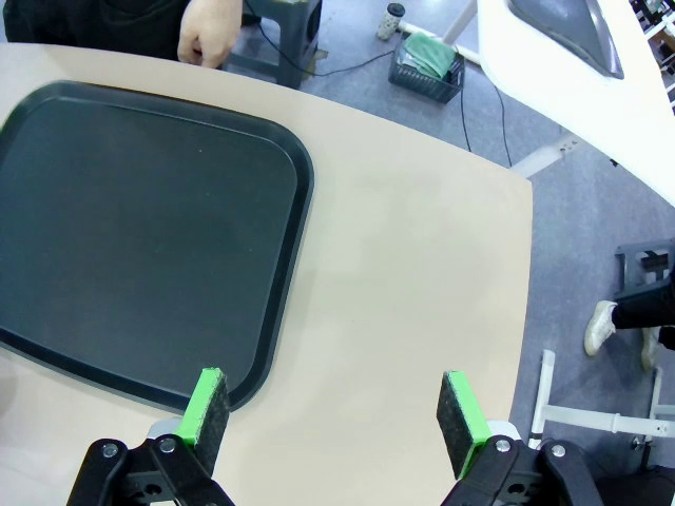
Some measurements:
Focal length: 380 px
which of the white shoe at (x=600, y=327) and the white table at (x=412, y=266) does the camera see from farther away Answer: white shoe
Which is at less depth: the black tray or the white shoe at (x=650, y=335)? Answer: black tray
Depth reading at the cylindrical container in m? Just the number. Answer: 1.260
